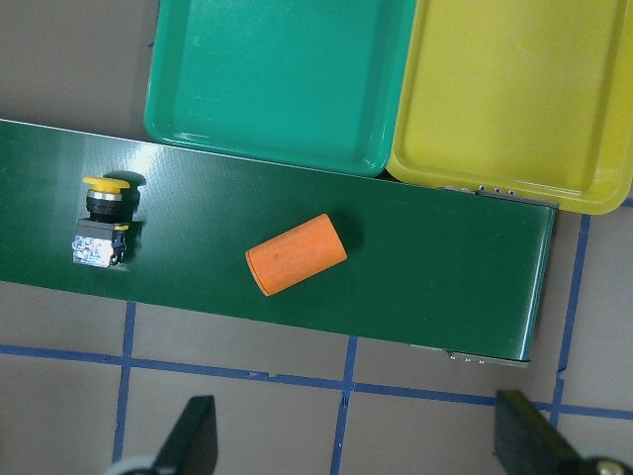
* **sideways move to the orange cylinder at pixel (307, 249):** 0.9 inches to the left.
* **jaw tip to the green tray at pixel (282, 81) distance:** 15.6 inches.
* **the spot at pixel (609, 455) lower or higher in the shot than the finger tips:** Lower.
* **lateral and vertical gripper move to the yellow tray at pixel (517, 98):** 7.9 inches to the right and 6.6 inches up.
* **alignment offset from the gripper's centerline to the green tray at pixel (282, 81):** 2.0 inches to the left and 7.3 inches up.
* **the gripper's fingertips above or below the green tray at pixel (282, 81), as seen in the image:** Below.
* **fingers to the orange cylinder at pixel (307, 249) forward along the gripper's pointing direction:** 9.4 inches.
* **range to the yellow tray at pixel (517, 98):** 19.3 inches.
